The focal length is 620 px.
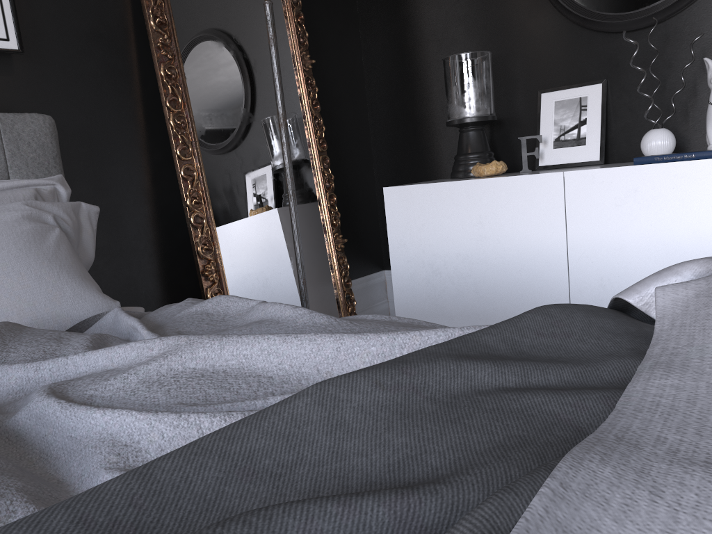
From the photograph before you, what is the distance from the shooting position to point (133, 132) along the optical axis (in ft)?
8.60

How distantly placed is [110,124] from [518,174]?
184 cm

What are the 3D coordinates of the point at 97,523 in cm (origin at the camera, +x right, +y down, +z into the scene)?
(-19, 18, 46)

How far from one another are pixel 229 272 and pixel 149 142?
0.67 meters

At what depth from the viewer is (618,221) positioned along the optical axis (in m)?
2.45

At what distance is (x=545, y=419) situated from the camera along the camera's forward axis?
62 cm

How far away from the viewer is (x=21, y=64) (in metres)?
2.26

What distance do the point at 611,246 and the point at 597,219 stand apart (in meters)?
0.12

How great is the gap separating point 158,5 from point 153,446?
239 centimetres

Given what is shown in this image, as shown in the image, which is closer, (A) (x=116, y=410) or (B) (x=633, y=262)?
(A) (x=116, y=410)

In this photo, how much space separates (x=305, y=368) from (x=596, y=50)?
2703 millimetres

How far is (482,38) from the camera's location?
3.33 m

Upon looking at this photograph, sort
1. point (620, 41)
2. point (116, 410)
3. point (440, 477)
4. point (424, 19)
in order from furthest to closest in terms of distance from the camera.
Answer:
point (424, 19), point (620, 41), point (116, 410), point (440, 477)

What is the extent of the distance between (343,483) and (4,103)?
7.39 feet

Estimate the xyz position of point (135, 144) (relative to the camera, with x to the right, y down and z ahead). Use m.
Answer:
(-0.94, -0.58, 2.63)

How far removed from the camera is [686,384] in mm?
634

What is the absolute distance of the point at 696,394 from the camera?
61 centimetres

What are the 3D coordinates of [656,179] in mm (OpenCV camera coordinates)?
(1140, -380, 2338)

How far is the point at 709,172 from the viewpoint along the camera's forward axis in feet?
7.30

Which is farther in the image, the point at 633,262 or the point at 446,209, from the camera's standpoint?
the point at 446,209

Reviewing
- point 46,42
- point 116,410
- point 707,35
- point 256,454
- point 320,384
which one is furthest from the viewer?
point 707,35

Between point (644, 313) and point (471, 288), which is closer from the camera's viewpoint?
point (644, 313)

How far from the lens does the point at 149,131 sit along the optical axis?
8.79 feet
